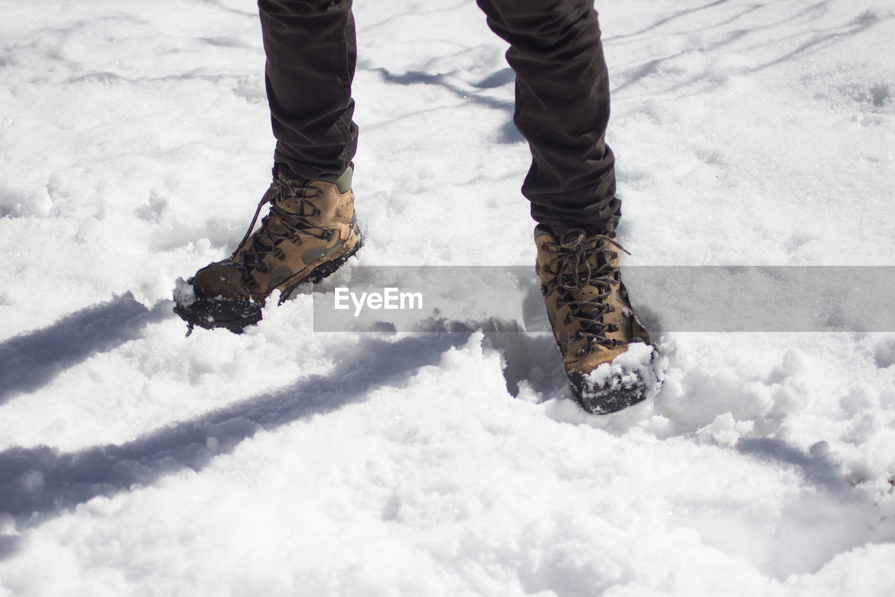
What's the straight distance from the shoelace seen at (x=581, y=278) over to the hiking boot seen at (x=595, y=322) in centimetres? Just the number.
6.0
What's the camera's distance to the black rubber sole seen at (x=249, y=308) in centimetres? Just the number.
104.7
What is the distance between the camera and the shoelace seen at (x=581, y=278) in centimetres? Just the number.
97.4
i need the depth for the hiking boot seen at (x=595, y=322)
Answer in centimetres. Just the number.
95.0
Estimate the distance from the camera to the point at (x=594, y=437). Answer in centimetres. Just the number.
89.6
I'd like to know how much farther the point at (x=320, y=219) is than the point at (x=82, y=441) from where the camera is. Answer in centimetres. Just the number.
17.4
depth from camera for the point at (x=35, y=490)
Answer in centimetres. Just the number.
83.6
